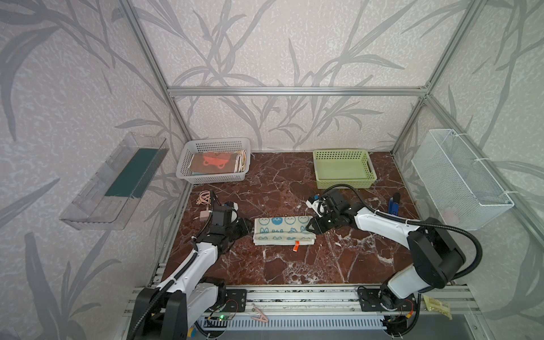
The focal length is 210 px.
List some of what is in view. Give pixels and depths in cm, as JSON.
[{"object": "orange rabbit pattern towel", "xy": [241, 163], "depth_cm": 110.3}, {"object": "red orange towel in basket", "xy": [209, 162], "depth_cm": 110.8}, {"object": "pink clothespin", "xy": [263, 318], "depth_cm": 71.5}, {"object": "yellow paper tag", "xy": [431, 304], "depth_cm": 74.1}, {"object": "white wire mesh basket", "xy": [474, 201], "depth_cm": 61.7}, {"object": "white perforated plastic basket", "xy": [191, 146], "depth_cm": 116.2}]
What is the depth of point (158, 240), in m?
0.932
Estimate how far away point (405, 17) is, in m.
0.773
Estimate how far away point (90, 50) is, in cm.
61.4
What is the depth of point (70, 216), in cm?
55.5
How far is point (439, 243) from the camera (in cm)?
49.7
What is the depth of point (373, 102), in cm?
105.2
